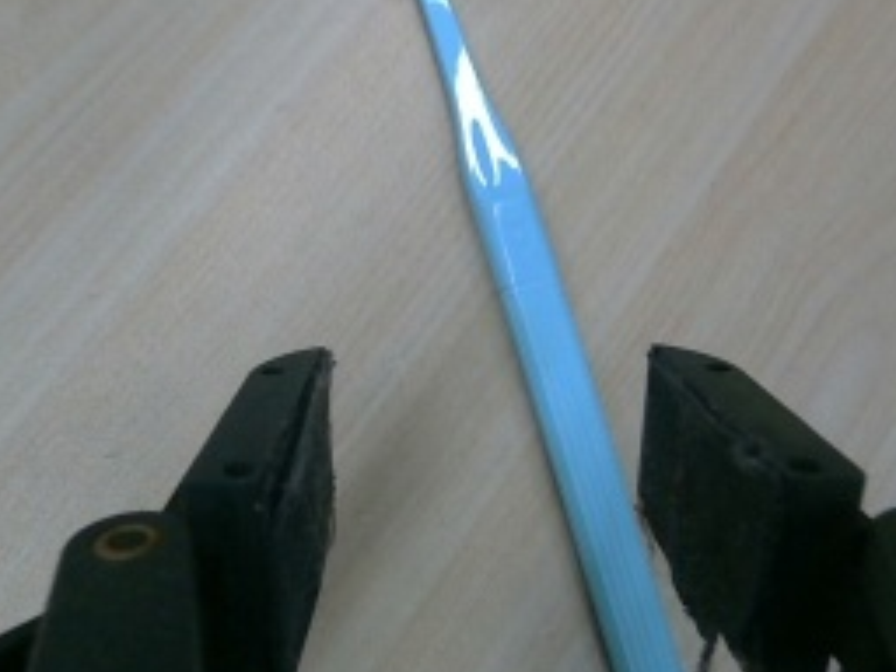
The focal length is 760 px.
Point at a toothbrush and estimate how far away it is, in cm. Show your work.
Location: (505, 208)
Endpoints: (511, 325), (568, 307)
Size in pixels = √((568 - 511)² + (325 - 307)²) = 60 px
Physical size ≈ 1.2 cm
Distance = focal length × physical size / size in pixels = 760 × 1.2 / 60 = 15.2 cm
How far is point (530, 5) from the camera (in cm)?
16.9
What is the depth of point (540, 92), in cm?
16.6
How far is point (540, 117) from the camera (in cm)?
16.5
